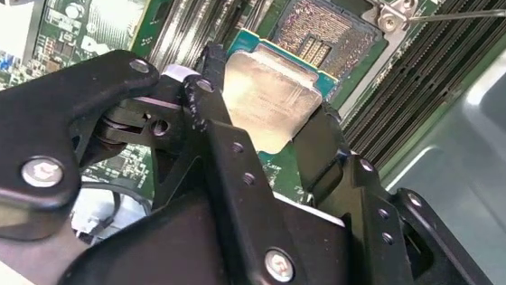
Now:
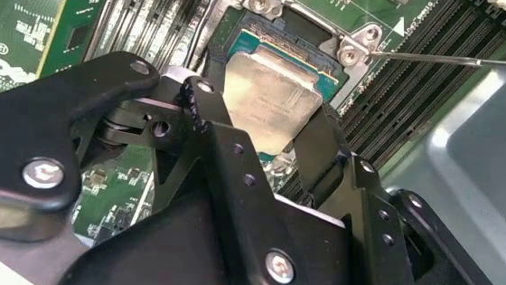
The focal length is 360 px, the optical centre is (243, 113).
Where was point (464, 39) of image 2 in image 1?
[494, 3]
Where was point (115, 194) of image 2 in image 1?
hidden
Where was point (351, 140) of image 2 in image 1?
[390, 103]
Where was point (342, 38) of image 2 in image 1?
[382, 7]
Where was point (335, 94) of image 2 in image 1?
[376, 59]
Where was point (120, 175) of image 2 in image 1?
hidden
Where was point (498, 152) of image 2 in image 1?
out of view
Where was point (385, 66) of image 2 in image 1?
[421, 32]
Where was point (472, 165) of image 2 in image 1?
[504, 117]
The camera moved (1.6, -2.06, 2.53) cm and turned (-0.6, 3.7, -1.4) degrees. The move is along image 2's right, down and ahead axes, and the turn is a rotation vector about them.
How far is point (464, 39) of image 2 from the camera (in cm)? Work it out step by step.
Match in image 1: (494, 3)
Lens distortion: small
With the camera's turn undone = (494, 3) rotated by (0.6, -3.7, 1.4) degrees = (464, 9)
Parallax in y = 9 - 39 = -30 px
Pixels from centre = 9 - 113 = -104 px
Depth = (focal length * move down - pixels from centre * move ahead) / parallax = (360 * (-2.06) - (-104) * 2.53) / (-30) = (-741.6 - (-263.12)) / (-30) = -478.48 / (-30) = 15.9 cm
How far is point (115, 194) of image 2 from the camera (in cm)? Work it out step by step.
Match in image 1: hidden, so can't triangulate
Depth ≈ 20.4 cm
